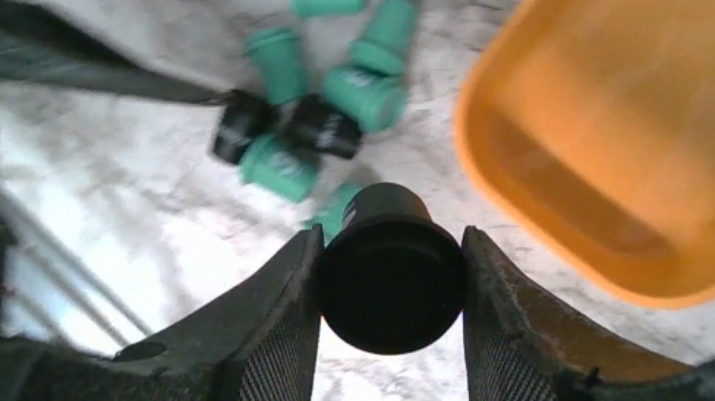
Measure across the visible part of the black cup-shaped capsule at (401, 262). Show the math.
Actual size ≈ 3.5 cm
Edge pixels: (357, 346), (427, 214)
Size in the image = √((427 − 357)² + (346 − 214)²) = 149 px
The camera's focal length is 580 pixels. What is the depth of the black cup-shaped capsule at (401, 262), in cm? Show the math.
Distance from the camera = focal length × actual size ÷ size in the image = 580 × 3.5 ÷ 149 = 13.6 cm
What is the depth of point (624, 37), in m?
0.34
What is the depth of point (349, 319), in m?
0.13
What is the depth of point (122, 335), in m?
0.39
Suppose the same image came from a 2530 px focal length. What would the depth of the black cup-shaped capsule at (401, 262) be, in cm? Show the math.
Distance from the camera = focal length × actual size ÷ size in the image = 2530 × 3.5 ÷ 149 = 59.4 cm
